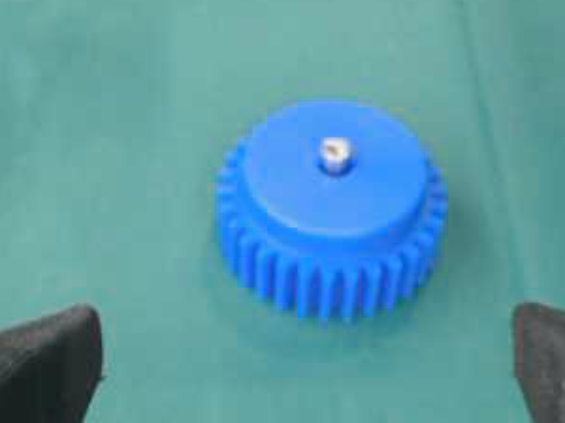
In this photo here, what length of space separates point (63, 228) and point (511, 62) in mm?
227

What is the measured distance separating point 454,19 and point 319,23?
0.07m

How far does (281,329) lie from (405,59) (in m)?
0.17

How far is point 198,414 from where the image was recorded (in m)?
0.45

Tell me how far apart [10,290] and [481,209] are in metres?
0.20

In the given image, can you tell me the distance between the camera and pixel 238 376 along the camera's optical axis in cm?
46.5

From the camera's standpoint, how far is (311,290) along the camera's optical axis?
47.7cm

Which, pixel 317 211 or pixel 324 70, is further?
pixel 324 70

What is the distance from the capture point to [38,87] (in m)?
0.56

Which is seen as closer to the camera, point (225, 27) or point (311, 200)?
point (311, 200)

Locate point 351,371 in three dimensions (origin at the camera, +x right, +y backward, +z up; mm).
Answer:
(27, -470, -62)

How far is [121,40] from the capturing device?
0.58 metres

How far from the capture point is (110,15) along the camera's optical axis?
59.1 cm

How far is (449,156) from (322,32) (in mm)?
95

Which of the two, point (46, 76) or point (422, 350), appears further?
point (46, 76)

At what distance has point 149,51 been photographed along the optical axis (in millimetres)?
577

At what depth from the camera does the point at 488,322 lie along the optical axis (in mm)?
487

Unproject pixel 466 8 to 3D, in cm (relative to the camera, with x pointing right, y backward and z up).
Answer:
(9.1, -60.7, 10.0)

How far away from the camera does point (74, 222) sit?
1.669 feet

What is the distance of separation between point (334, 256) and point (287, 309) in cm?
3.4

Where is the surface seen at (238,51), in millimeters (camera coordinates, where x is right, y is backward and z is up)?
(-21, -580, 75)
